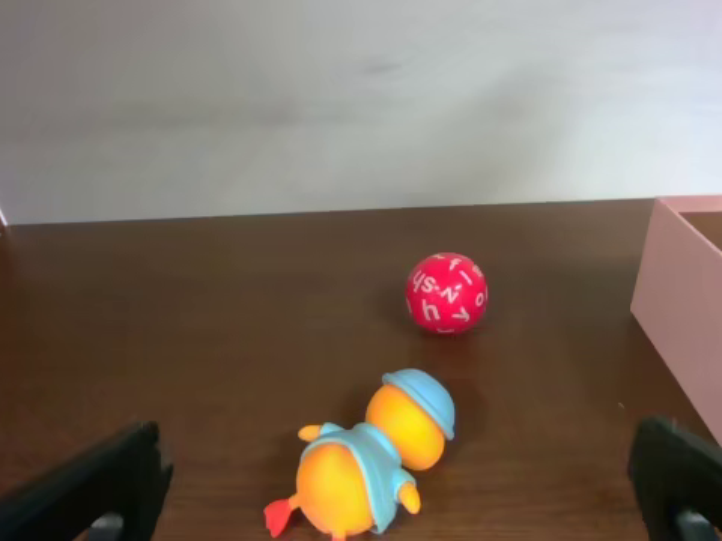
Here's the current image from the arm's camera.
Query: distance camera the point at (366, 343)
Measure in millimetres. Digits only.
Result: 401
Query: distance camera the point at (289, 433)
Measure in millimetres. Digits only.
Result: 326
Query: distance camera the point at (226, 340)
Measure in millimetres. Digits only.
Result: 425
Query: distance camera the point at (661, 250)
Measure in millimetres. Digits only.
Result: 335
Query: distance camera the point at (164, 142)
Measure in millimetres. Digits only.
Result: 631
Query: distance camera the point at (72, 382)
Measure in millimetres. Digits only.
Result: 398
